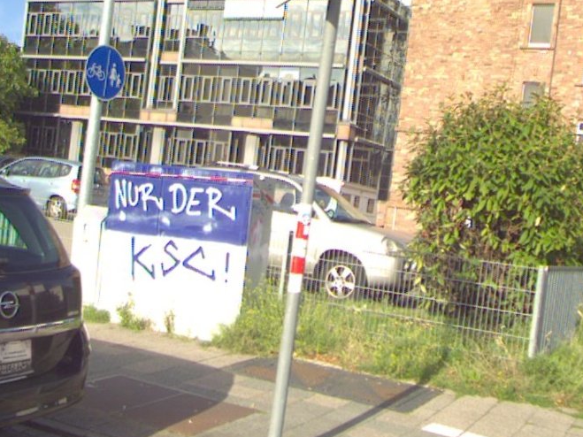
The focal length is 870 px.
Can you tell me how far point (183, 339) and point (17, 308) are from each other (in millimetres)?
4379

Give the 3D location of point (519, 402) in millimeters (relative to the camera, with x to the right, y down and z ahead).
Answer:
(1871, 1461, 7255)

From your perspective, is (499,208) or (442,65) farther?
(442,65)

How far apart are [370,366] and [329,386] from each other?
2.60 feet

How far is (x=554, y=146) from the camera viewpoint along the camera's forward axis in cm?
957

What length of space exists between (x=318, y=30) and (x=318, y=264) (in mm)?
1231

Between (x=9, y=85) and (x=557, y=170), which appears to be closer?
(x=557, y=170)

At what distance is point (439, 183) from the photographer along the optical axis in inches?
391

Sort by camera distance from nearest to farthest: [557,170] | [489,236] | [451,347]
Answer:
1. [451,347]
2. [557,170]
3. [489,236]

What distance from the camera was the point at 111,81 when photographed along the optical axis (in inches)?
388

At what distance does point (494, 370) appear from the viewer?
7736 millimetres

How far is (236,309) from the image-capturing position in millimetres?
8423

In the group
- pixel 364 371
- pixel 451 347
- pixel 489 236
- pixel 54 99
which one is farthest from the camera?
pixel 54 99

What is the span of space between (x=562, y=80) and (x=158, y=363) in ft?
128

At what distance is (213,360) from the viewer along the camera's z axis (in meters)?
7.58

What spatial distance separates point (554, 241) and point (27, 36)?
57190 mm

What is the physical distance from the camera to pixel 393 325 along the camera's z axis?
9067mm

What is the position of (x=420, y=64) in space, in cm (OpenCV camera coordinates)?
(685, -794, 4708)

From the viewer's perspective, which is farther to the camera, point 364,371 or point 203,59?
point 203,59

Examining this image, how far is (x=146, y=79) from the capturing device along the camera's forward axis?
182 feet

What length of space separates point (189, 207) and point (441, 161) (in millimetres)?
3203

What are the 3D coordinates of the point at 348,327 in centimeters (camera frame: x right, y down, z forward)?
(53, 101, 843)

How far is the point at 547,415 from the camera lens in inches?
272
